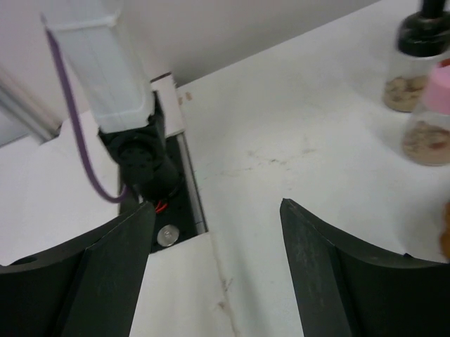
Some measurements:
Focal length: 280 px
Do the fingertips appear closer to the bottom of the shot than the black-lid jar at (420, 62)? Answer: Yes.
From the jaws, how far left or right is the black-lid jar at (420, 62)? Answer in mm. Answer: Estimate: 228 mm to the right.
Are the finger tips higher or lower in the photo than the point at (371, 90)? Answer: In the photo, the finger tips appear lower than the point at (371, 90).
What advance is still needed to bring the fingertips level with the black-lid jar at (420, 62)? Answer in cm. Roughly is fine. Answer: I'd say 21 cm.
